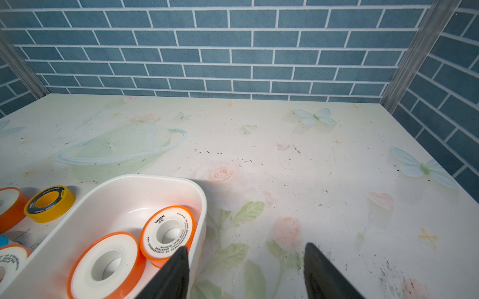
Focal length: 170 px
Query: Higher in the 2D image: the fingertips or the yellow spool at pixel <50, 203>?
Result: the yellow spool at pixel <50, 203>
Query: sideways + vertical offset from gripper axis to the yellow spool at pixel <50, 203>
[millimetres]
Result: left by 308 mm; down by 97 mm
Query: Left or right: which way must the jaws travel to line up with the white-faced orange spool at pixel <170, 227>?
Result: left
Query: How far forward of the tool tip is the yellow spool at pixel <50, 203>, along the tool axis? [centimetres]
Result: about 14.3 cm
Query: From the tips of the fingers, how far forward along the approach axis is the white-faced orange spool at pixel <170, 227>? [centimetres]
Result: about 11.1 cm
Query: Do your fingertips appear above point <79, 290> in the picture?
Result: yes
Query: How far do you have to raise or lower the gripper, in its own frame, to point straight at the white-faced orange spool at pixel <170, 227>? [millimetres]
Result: down by 110 mm
